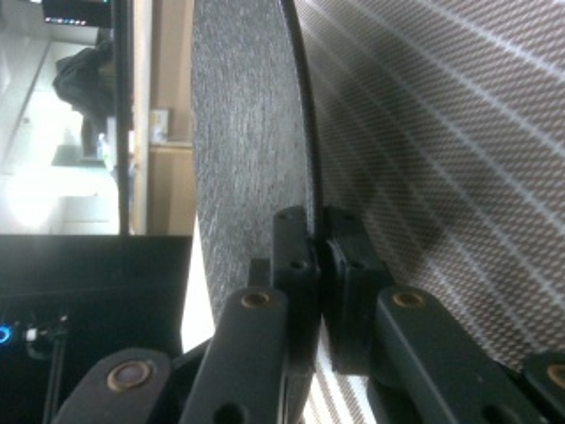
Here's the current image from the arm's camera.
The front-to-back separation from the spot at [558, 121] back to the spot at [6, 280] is 169 centimetres.
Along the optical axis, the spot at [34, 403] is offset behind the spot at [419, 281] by 165 centimetres.
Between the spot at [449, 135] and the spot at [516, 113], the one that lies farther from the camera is the spot at [449, 135].
